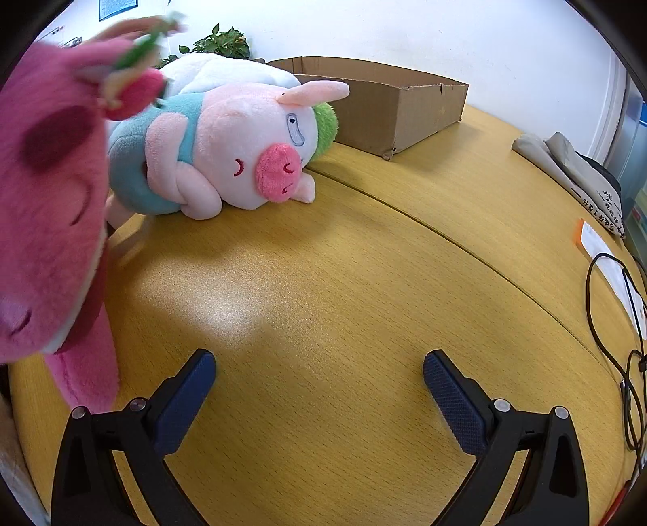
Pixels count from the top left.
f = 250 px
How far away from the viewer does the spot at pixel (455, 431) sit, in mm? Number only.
71

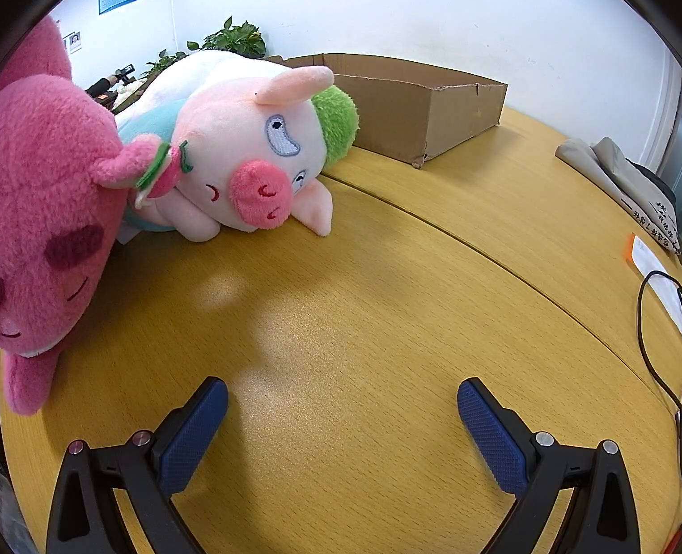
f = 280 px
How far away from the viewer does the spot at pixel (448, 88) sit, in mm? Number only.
195

